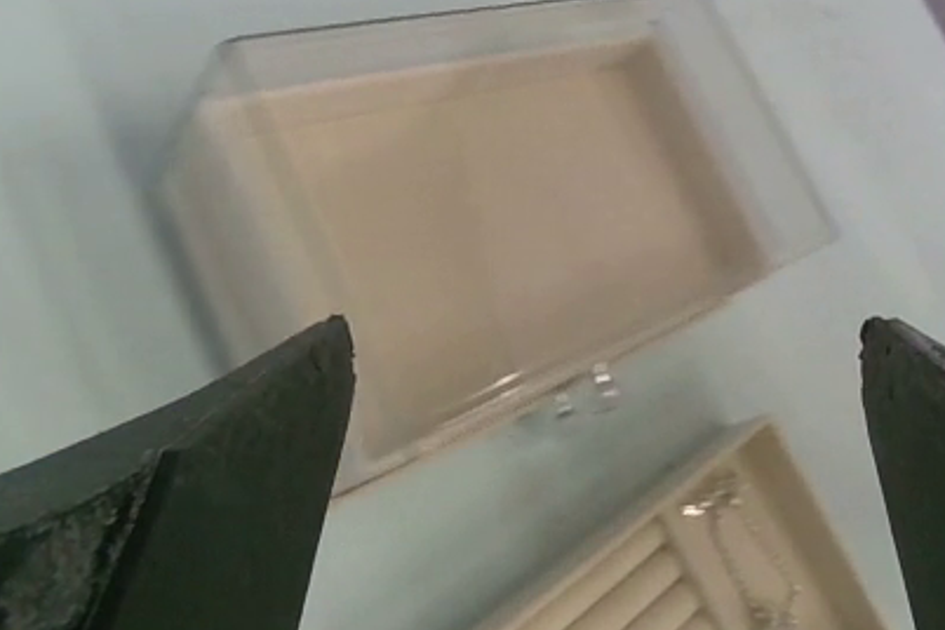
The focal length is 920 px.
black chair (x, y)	Not in the image
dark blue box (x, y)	No dark blue box in view
